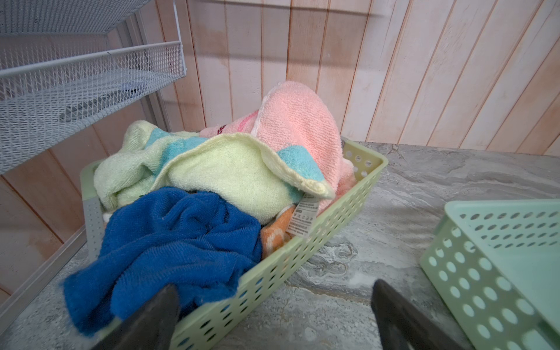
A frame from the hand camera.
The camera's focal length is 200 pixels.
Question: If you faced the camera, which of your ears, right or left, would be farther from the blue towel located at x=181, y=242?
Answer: left

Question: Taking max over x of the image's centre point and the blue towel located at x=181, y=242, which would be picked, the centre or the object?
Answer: the centre

